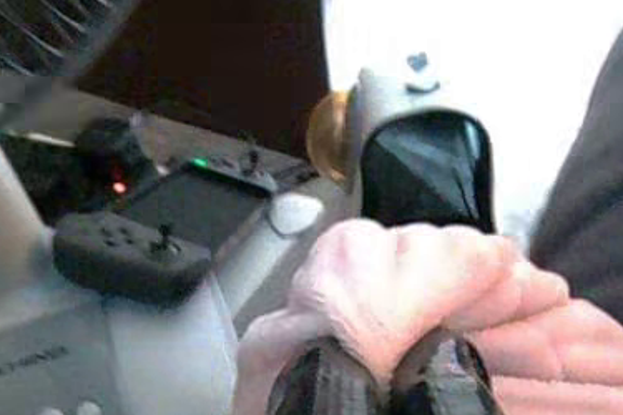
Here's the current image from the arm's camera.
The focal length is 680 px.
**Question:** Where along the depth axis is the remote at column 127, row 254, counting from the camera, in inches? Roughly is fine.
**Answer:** about 16 inches

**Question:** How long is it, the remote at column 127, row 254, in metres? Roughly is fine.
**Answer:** about 0.09 metres

